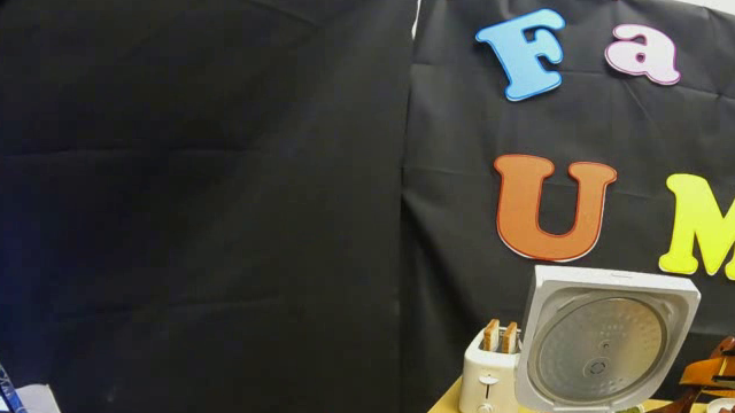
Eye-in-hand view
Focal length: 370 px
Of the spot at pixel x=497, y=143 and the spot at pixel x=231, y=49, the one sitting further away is the spot at pixel x=497, y=143.
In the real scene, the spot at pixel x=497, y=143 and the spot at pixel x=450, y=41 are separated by 40 centimeters, point to point.
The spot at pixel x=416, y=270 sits 97 centimeters from the camera.
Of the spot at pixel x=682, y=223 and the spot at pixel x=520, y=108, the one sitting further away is the spot at pixel x=520, y=108.
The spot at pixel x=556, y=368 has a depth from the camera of 37 centimeters.
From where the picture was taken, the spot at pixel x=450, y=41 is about 98 centimeters away.
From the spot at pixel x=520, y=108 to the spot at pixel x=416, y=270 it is 57 centimeters.
